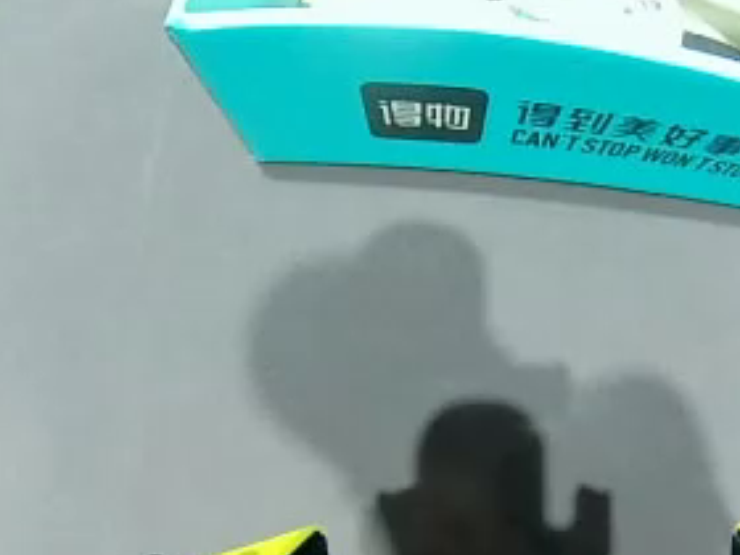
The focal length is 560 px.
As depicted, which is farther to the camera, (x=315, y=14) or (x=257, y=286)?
(x=257, y=286)

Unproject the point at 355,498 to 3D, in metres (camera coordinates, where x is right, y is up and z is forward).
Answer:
(-0.012, -0.119, 0.291)

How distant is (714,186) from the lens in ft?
0.893

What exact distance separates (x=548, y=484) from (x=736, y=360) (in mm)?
137

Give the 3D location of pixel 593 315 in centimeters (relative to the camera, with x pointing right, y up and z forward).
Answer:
(12.4, -2.1, 29.5)

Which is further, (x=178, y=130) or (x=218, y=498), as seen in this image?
(x=178, y=130)

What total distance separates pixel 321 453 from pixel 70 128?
0.300 meters

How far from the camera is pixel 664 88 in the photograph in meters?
0.197

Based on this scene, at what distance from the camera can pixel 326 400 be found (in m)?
0.305

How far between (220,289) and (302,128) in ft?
0.345

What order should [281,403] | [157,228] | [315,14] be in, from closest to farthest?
[315,14]
[281,403]
[157,228]

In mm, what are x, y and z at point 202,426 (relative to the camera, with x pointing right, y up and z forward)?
(-102, -82, 311)

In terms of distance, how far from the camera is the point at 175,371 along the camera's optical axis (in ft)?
1.049

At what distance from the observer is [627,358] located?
0.288 metres

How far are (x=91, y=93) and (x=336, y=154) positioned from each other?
219mm

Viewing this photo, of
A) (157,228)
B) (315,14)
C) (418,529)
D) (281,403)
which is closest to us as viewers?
(315,14)

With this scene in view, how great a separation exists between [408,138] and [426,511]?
7.77 inches

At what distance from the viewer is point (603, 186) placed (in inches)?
12.16

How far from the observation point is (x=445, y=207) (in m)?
0.319

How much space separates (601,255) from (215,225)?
0.230m

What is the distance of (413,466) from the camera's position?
0.291 meters

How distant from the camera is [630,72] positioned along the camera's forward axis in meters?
0.192

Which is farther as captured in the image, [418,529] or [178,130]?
[178,130]
